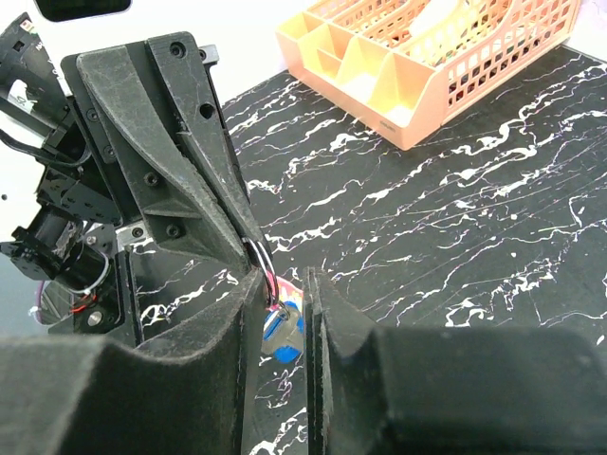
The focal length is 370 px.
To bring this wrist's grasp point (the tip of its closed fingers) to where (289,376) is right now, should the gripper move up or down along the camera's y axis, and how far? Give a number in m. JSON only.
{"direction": "down", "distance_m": 0.131}

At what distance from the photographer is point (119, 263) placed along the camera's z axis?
1.771 ft

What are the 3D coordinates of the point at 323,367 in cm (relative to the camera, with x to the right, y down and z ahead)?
(0.4, 2.4, 6.7)

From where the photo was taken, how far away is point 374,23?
1.979 ft

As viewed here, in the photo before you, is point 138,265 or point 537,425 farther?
point 138,265

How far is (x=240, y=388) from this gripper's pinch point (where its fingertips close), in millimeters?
69

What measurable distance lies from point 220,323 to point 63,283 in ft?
1.67

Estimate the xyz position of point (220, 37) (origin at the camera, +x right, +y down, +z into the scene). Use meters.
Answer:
(-0.148, -0.342, 0.655)

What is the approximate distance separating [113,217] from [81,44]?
0.536ft

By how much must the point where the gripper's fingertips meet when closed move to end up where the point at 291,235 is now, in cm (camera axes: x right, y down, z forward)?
(-0.8, -1.1, 33.2)

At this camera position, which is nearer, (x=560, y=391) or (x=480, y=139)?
(x=560, y=391)

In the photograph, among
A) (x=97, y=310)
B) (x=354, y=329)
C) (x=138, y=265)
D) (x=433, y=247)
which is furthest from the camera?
(x=138, y=265)

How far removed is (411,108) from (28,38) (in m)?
0.46

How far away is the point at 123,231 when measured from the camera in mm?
203

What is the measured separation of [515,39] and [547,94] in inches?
3.35

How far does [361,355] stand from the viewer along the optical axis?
4.2 cm

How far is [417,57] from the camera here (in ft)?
1.73

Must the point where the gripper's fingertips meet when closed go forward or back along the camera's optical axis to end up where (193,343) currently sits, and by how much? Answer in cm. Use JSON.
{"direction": "back", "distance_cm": 7.7}

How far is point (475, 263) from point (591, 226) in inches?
4.74

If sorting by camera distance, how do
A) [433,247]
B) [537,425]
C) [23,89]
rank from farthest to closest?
[433,247] > [23,89] > [537,425]

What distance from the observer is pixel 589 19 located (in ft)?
1.70

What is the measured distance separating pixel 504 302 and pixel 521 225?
0.10m

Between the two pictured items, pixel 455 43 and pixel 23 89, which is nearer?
pixel 23 89

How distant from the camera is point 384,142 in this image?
0.53 m

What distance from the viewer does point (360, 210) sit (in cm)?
47.2

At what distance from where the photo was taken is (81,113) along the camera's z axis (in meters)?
0.18

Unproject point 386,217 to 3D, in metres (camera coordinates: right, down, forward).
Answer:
(0.100, -0.016, 0.455)
